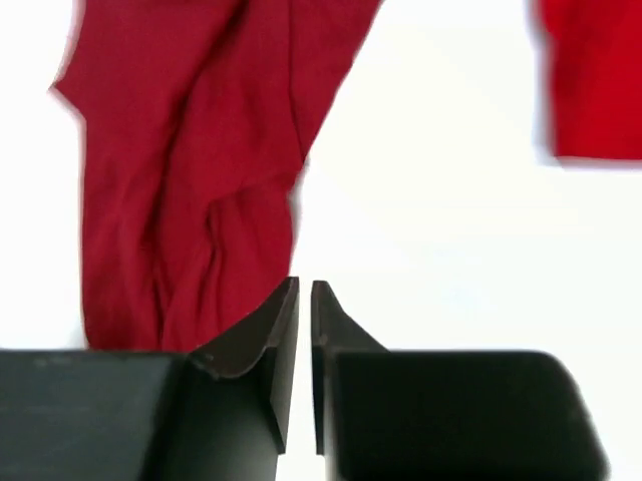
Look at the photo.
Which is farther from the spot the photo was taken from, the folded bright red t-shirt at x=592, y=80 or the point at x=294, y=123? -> The point at x=294, y=123.
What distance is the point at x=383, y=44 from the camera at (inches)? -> 12.3 inches.
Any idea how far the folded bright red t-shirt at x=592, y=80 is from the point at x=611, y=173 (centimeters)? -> 8.6 centimeters.
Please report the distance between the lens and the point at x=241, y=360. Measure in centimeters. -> 7.3 centimeters.
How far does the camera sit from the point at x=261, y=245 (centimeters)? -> 37.6 centimeters.
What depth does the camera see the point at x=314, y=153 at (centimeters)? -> 34.6 centimeters.
